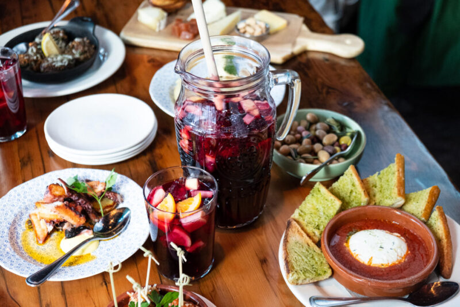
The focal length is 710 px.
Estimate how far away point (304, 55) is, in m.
1.290
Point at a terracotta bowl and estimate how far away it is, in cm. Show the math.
Position in the image: (371, 283)
Opposite edges: (321, 238), (434, 265)
Apparent span = √((434 - 321)² + (265 - 238)²) = 116 px
Physical span ≈ 12.9 cm
Depth = focal length · physical span / apparent span = 710 · 12.9 / 116 = 79.0 cm
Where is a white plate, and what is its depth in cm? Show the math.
Position in the image: (169, 82)
Opposite edges: (148, 88), (285, 91)
Apparent span = √((285 - 148)² + (91 - 88)²) = 137 px
Physical span ≈ 21.4 cm
Depth = focal length · physical span / apparent span = 710 · 21.4 / 137 = 110.9 cm
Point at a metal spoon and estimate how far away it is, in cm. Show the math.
Position in the image: (99, 233)
Opposite edges: (27, 284), (130, 210)
Apparent span = √((130 - 27)² + (284 - 210)²) = 127 px
Physical span ≈ 15.1 cm
Depth = focal length · physical span / apparent span = 710 · 15.1 / 127 = 84.4 cm
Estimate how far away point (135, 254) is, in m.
0.844
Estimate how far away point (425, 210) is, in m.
0.839
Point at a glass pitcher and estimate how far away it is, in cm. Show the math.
Position in the image: (233, 122)
Opposite edges: (226, 35), (240, 226)
Apparent span = √((240 - 226)² + (226 - 35)²) = 192 px
Physical span ≈ 22.0 cm
Depth = focal length · physical span / apparent span = 710 · 22.0 / 192 = 81.4 cm
